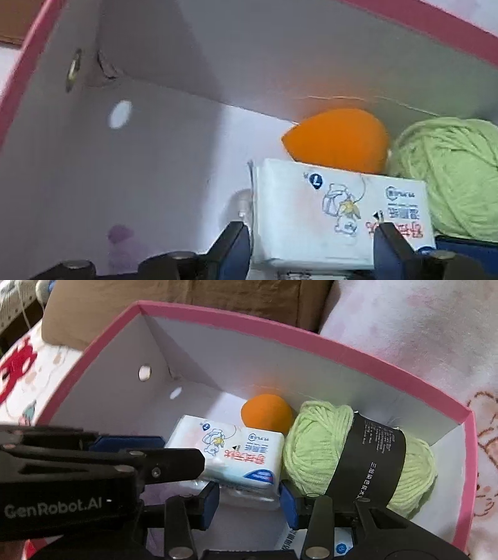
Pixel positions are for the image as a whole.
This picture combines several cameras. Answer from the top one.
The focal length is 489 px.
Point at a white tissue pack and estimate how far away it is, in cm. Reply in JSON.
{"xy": [335, 220], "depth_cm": 18.5}
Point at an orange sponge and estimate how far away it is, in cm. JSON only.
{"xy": [338, 140], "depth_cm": 23.5}
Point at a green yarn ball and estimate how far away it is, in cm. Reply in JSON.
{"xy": [463, 181], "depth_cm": 21.6}
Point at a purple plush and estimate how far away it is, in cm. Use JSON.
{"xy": [123, 239], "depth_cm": 19.5}
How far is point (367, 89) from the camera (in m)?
0.23
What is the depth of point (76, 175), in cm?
19.7
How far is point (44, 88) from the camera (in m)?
0.13
